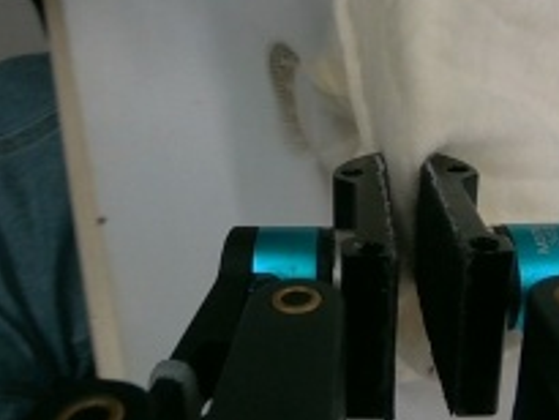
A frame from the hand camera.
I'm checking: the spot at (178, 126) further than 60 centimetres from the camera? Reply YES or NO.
NO
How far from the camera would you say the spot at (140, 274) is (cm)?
20.4 centimetres
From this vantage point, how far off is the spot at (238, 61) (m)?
0.252 metres
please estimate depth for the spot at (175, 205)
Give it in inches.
8.5 inches
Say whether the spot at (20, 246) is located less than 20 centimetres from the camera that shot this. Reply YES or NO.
NO
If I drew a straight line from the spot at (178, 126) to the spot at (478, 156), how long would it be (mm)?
142 millimetres
